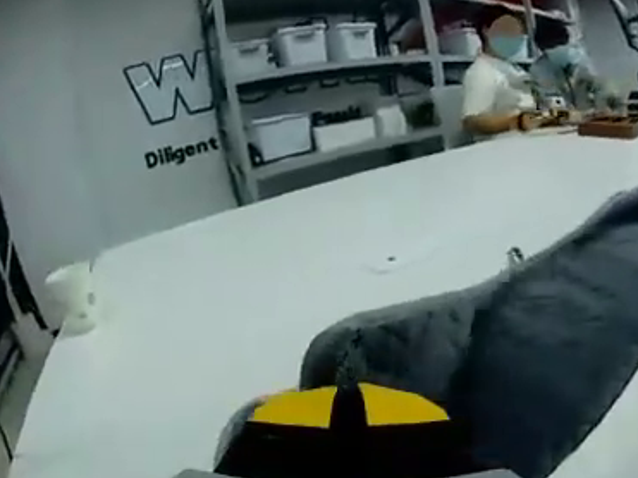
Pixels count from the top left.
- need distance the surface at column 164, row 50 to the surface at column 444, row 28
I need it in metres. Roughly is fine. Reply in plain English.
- I'd say 2.6m.
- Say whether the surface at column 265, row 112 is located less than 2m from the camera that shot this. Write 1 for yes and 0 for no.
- 0
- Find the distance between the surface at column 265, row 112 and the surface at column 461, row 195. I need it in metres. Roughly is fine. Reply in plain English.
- roughly 2.2m
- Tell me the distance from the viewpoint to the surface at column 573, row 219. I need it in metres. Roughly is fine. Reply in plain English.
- Maybe 0.5m.
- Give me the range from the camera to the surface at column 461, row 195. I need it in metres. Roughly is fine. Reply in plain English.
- The camera is 0.7m from the surface at column 461, row 195.
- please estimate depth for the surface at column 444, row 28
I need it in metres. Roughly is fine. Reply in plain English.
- Approximately 3.0m.
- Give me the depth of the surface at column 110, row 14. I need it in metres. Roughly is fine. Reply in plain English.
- Roughly 1.9m from the viewpoint.
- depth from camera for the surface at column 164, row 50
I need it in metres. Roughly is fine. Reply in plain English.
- Approximately 2.2m.
